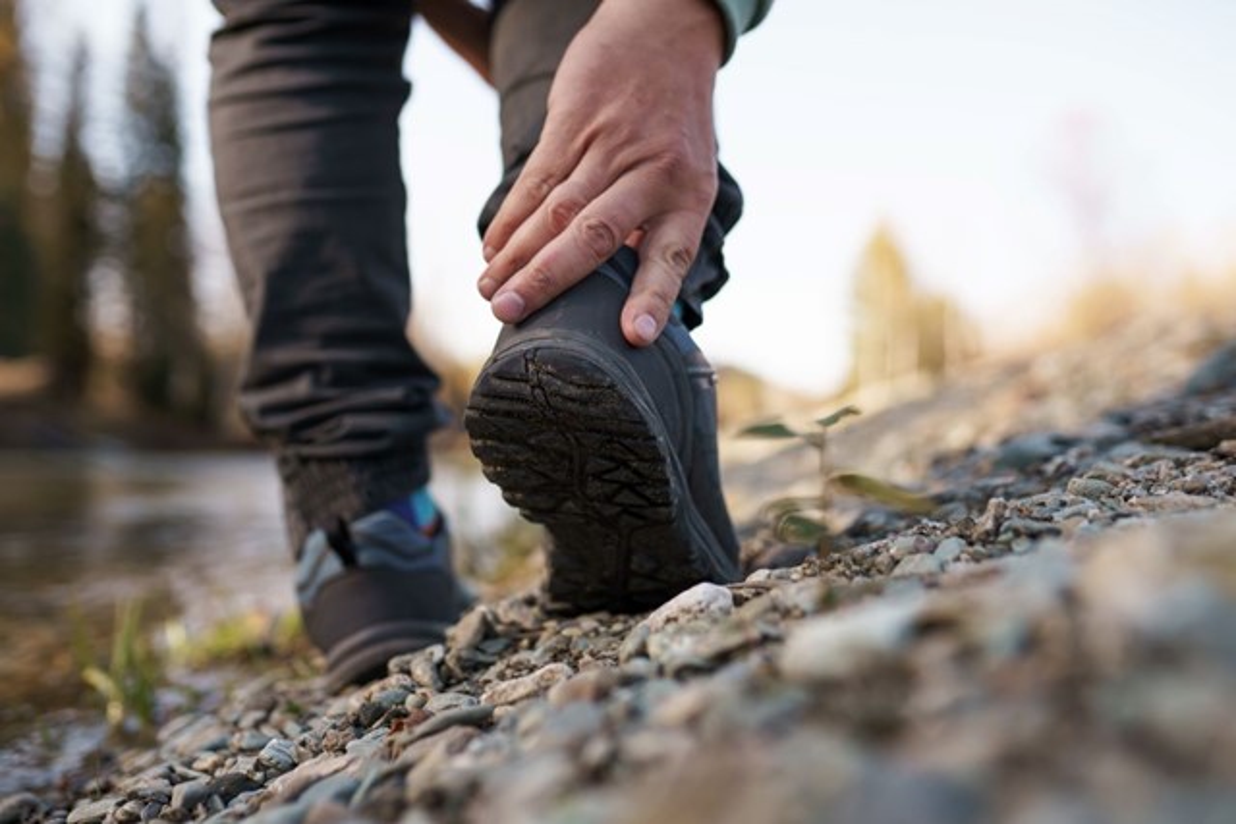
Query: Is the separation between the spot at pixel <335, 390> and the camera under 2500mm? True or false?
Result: True.
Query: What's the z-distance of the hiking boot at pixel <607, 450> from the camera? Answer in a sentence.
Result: It's about 862mm away.
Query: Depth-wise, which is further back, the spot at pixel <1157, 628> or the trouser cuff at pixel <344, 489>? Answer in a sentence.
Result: That would be the trouser cuff at pixel <344, 489>.
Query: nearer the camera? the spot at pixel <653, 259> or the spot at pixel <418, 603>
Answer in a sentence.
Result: Pretty sure it's the spot at pixel <653, 259>.
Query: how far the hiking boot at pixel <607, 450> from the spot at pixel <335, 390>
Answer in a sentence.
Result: I'd say 290mm.
